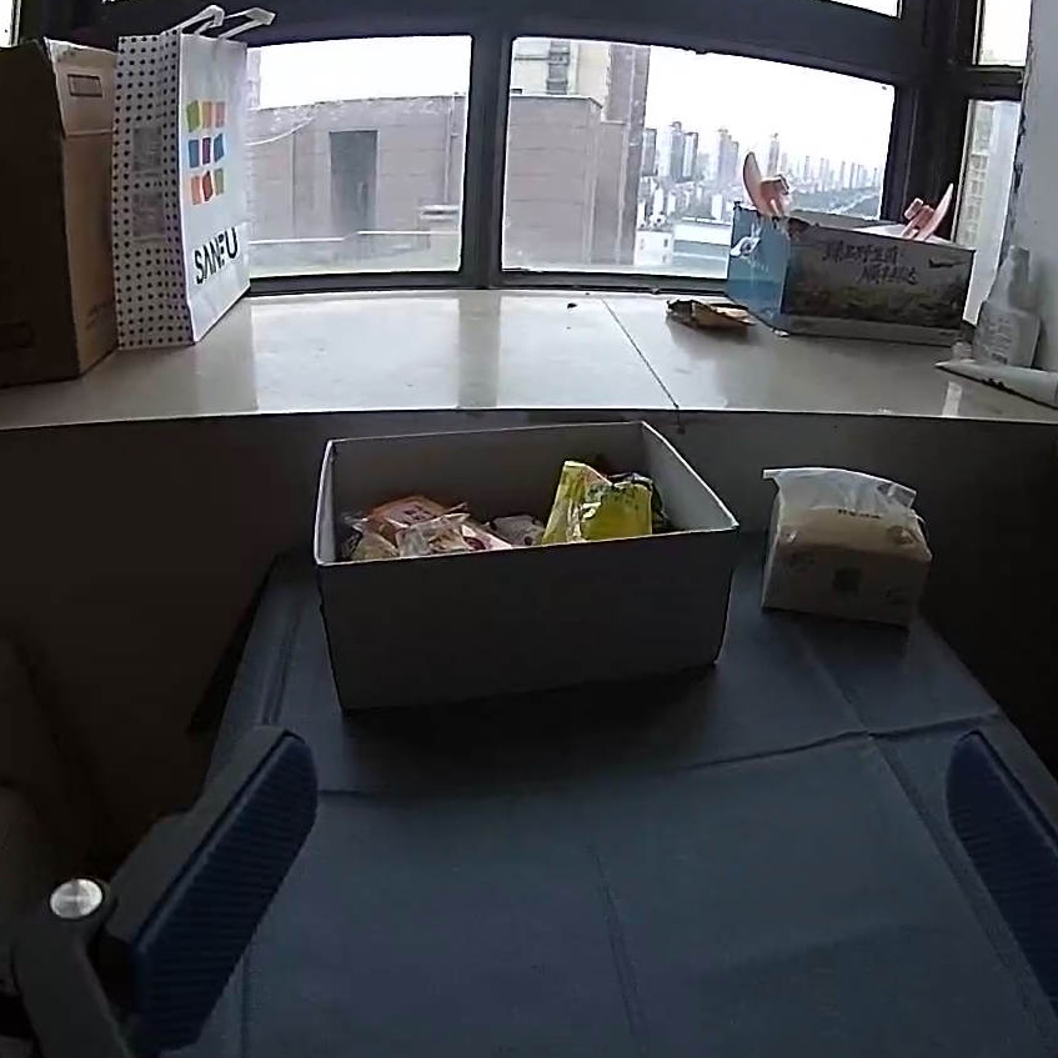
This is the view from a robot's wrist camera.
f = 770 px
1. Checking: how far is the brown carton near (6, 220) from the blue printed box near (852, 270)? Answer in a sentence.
The distance separating the brown carton and the blue printed box near (852, 270) is roughly 107.9 centimeters.
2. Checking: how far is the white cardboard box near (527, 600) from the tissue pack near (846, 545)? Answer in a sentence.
The distance separating the white cardboard box near (527, 600) and the tissue pack is roughly 27.4 centimeters.
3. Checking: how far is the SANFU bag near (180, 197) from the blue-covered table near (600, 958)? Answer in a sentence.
The distance separating the SANFU bag and the blue-covered table is roughly 89.7 centimeters.
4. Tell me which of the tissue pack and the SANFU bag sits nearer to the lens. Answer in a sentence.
The nearer to the camera, of the tissue pack and the SANFU bag, is the tissue pack.
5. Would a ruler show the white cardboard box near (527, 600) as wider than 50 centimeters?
Nope.
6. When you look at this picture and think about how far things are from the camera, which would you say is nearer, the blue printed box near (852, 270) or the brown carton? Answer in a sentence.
The blue printed box near (852, 270) and the brown carton differ in depth, and the closer of them is the brown carton.
